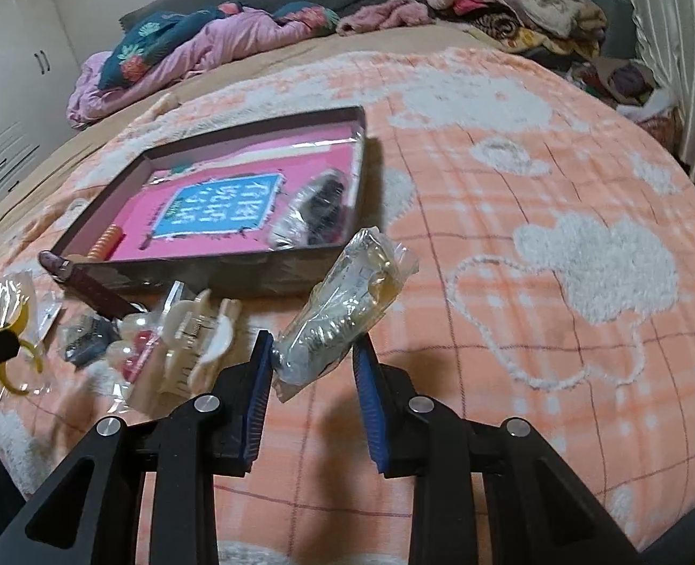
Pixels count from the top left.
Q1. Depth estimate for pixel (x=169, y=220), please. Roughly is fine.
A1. Around 0.28 m.

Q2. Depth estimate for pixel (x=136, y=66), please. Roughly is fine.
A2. Around 1.05 m.

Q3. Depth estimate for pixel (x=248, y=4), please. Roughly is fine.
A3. Around 1.38 m.

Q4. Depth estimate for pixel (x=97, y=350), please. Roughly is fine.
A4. Around 0.20 m.

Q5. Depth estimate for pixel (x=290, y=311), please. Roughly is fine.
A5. Around 0.20 m.

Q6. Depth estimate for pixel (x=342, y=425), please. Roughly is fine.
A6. Around 0.15 m.

